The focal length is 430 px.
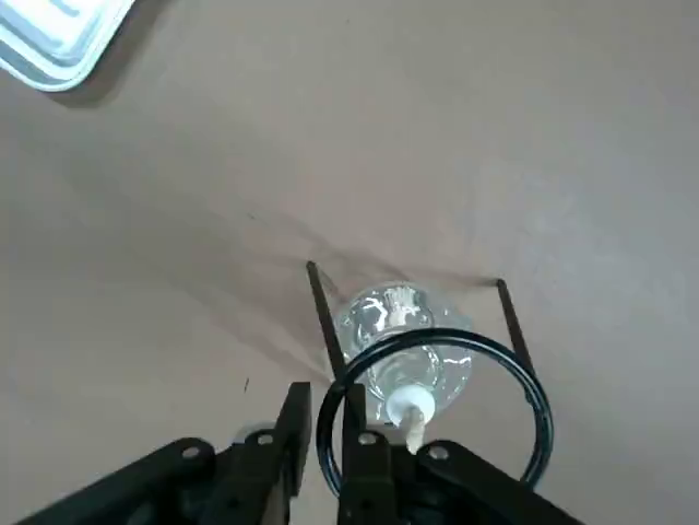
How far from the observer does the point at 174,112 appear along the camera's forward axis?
24.1cm

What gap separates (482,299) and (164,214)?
0.654 ft

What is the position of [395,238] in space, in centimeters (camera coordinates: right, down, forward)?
(2.7, -1.8, 25.4)

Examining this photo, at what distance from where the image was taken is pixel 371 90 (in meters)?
0.238

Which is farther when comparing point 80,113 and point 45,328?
point 45,328

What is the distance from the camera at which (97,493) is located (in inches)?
3.48

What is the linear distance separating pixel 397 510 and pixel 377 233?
189 millimetres

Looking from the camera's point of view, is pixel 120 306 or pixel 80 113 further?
pixel 120 306

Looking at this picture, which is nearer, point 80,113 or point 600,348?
point 80,113

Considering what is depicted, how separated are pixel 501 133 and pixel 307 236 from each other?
127 millimetres

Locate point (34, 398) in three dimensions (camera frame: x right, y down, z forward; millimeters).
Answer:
(-209, 86, 277)

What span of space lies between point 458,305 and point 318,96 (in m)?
0.149

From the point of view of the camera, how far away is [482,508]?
0.086 m

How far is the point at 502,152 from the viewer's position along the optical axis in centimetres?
24.4

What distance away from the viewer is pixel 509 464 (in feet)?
0.931

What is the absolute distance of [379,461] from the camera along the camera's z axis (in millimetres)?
99

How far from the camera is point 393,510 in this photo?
0.077 meters

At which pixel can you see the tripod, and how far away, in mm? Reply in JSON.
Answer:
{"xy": [437, 378], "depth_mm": 207}
